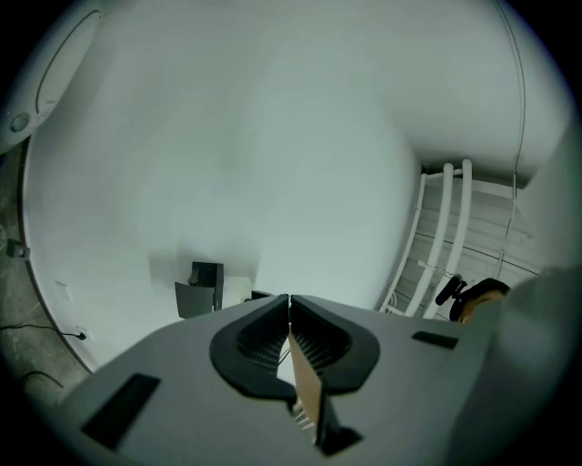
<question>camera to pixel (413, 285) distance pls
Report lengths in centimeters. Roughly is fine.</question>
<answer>~102 cm</answer>
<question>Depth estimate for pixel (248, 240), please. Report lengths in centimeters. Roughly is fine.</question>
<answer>~43 cm</answer>
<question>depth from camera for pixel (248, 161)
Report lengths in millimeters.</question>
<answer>~366 mm</answer>
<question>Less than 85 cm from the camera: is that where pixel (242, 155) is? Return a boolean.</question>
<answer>True</answer>
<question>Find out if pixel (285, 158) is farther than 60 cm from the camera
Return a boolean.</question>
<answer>False</answer>
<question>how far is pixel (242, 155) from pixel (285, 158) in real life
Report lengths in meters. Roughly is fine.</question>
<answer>~0.14 m</answer>
